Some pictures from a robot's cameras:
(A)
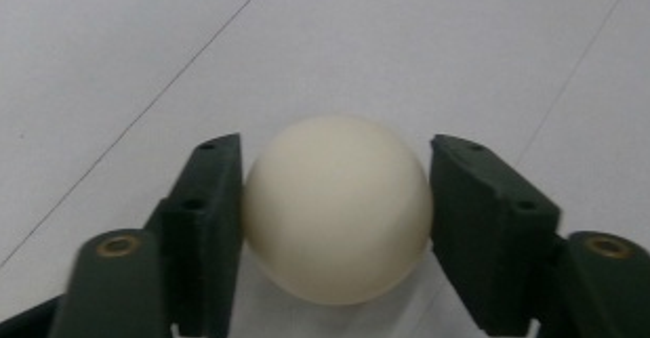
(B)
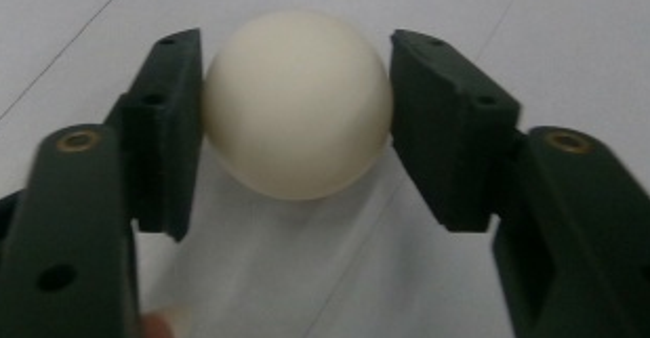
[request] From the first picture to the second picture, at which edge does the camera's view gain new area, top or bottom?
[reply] bottom
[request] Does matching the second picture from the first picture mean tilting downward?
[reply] yes
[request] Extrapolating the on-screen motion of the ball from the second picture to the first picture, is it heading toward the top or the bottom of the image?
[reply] the bottom
